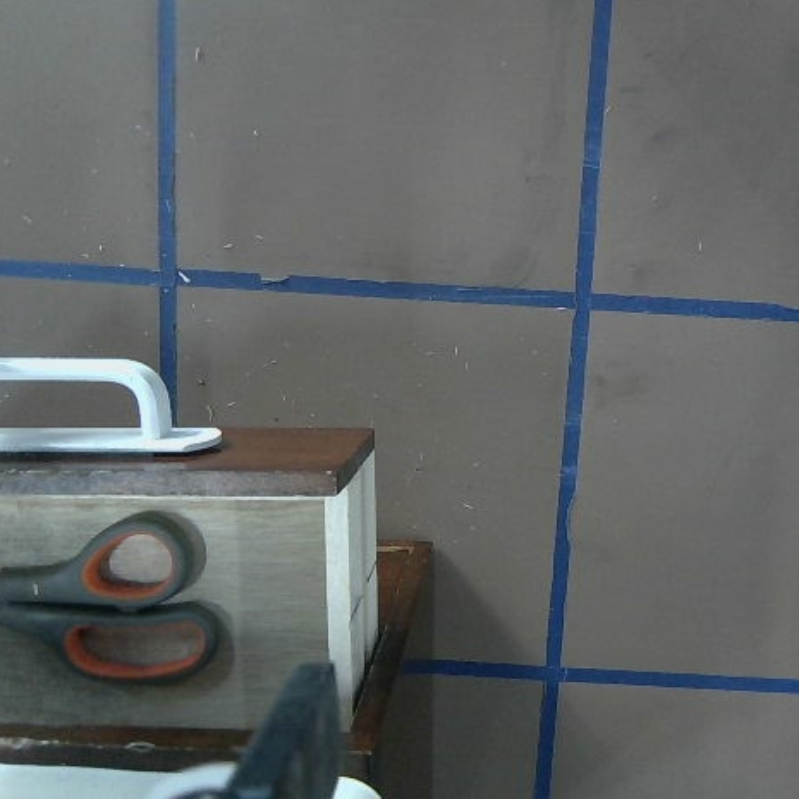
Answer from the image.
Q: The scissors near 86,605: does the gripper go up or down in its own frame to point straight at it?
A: down
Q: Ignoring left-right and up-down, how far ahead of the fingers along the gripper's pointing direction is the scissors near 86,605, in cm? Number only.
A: 14.0
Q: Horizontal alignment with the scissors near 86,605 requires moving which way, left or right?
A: left
